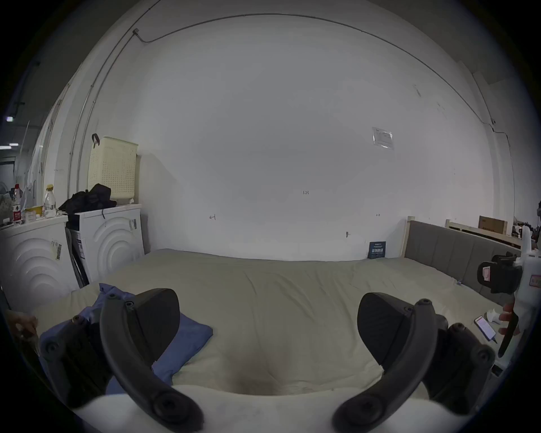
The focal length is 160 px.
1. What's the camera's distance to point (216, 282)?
Its depth is about 68.6 centimeters.
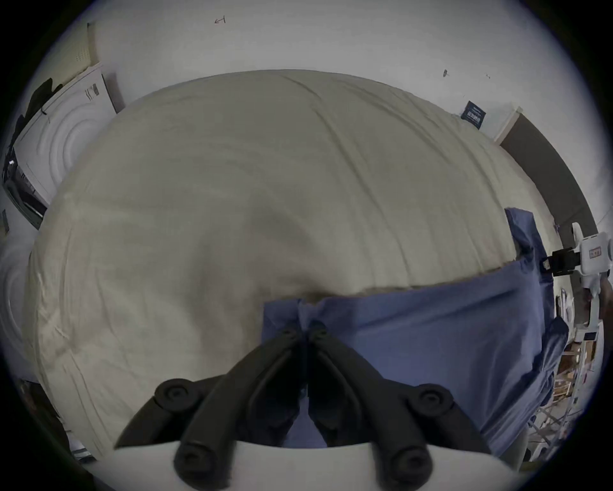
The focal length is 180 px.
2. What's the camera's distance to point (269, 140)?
Its depth is about 19.3 centimeters.
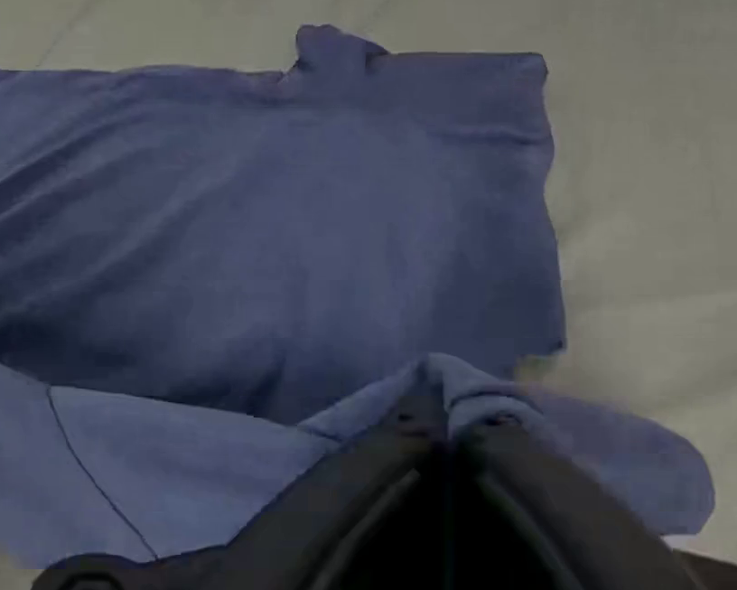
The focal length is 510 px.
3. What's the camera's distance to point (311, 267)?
Its depth is about 28.4 centimeters.
